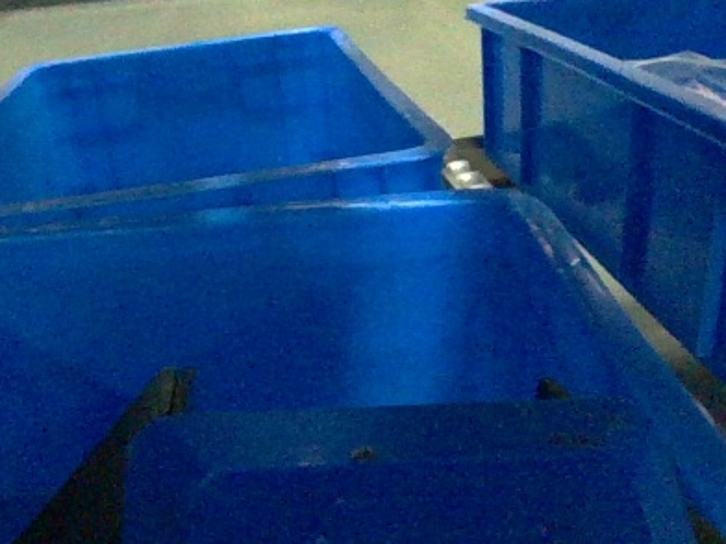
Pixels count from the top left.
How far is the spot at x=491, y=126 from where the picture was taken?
Somewhere near 81.5 centimetres.
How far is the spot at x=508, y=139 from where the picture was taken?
Somewhere near 77.2 centimetres.
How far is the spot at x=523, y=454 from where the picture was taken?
Somewhere near 7.0 centimetres.
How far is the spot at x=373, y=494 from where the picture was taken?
Somewhere near 6.4 centimetres.
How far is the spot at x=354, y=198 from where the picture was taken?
Somewhere near 37.5 centimetres.
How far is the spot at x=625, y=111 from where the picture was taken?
Somewhere near 52.7 centimetres.
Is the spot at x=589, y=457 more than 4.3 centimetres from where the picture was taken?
Yes.
